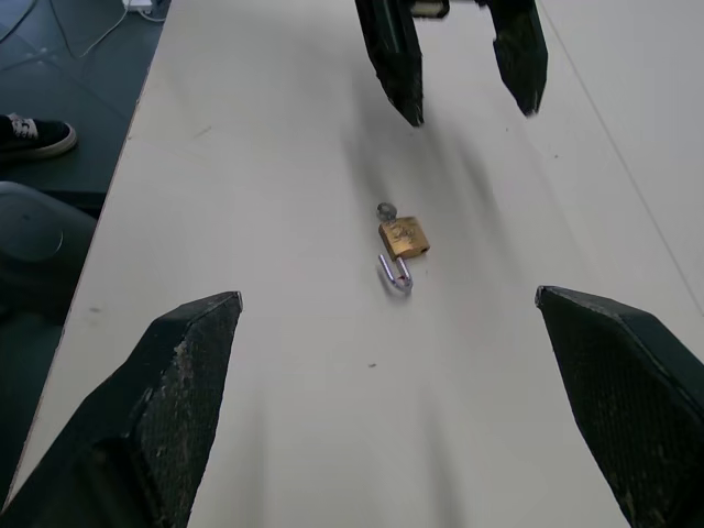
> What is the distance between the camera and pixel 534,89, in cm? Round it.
23 cm.
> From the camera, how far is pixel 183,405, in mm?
69 mm.
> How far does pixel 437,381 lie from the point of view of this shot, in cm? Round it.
21 cm.
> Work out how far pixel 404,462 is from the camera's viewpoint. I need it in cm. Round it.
19 cm.
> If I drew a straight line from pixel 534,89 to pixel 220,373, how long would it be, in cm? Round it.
23 cm.
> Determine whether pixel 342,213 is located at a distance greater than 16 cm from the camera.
Yes.
